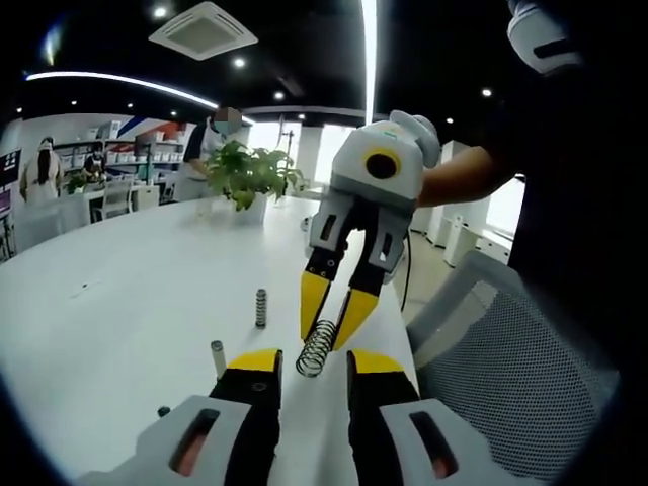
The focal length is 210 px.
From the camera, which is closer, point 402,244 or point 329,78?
point 402,244

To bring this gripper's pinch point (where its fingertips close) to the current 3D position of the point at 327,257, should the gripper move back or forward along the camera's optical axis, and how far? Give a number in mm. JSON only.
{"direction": "forward", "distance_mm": 47}

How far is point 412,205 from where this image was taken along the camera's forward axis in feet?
0.564

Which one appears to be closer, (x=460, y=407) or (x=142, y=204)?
(x=460, y=407)

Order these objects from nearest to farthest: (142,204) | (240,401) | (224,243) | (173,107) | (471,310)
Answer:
(240,401)
(471,310)
(224,243)
(142,204)
(173,107)

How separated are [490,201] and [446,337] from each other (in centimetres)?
460.3

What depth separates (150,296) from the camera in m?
0.275

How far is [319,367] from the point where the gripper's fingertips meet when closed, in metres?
0.031

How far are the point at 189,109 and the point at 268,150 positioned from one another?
537.3 cm

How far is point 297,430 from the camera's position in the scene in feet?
0.469

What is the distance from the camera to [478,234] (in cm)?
272.7

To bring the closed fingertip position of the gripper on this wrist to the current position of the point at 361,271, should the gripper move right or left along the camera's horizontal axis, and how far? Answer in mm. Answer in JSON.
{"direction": "right", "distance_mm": 28}

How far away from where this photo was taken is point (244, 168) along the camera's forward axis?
72.3 cm

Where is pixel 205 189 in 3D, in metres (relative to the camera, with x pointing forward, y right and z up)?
(1.314, -0.814, 0.444)

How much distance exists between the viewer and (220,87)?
3210mm

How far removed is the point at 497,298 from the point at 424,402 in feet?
0.790

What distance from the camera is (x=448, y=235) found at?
4.032 m

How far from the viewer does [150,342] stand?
191 mm

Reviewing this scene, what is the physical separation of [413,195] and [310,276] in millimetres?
106

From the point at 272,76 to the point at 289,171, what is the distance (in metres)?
3.738

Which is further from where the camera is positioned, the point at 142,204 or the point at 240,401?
the point at 142,204

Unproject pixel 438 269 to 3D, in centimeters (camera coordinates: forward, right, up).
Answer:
(301.8, 188.7, -27.4)

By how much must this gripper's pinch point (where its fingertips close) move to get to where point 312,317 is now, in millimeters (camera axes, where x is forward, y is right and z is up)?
(27, -9, 14)

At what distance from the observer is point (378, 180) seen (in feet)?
0.515

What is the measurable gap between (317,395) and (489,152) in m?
0.457

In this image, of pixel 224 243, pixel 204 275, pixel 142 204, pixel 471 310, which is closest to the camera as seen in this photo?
pixel 471 310

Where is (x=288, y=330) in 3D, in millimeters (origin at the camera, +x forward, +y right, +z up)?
(282, -44, -109)
